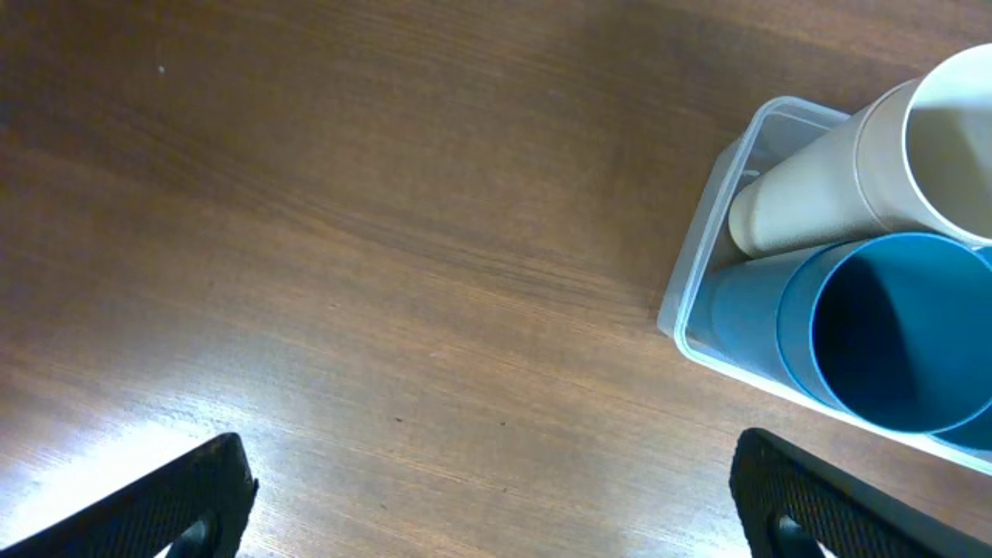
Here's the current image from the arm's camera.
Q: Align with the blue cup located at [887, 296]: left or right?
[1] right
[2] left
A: 1
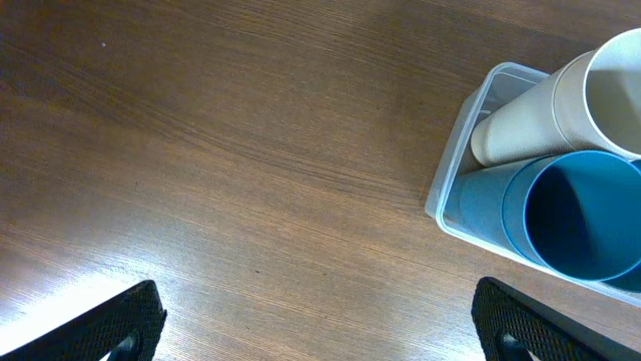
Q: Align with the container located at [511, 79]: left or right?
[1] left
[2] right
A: 2
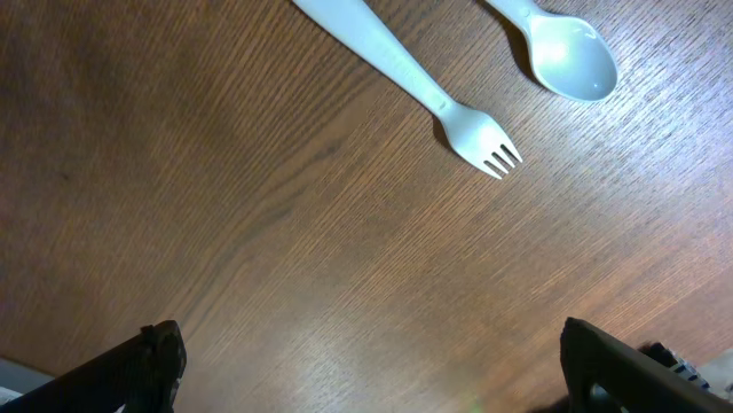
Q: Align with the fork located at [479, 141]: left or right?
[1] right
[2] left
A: 1
